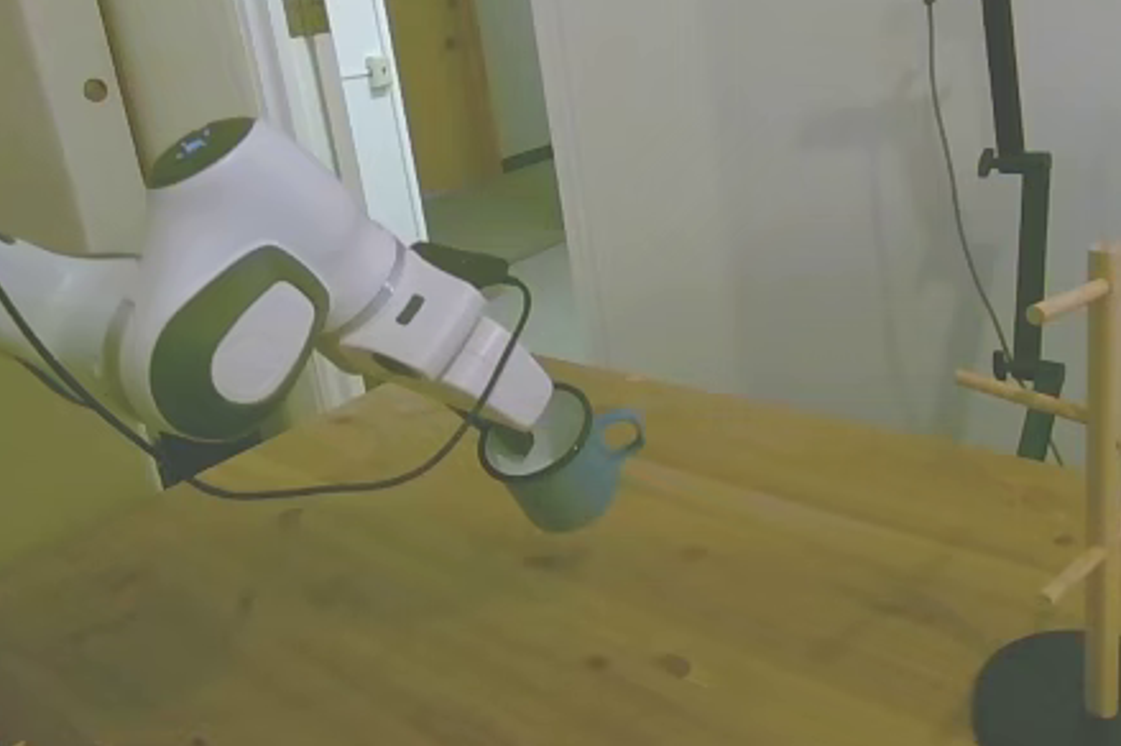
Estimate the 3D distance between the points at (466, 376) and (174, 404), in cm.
16.7
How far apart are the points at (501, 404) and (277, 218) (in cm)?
18.0
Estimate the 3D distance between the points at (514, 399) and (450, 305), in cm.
7.5
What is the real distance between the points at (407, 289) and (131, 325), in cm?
16.0
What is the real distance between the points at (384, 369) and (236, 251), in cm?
12.8
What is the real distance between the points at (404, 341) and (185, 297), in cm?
13.1
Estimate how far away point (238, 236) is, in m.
0.554
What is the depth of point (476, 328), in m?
0.634
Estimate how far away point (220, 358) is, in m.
0.532
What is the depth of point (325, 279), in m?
0.596
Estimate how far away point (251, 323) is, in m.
0.543
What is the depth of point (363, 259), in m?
0.616
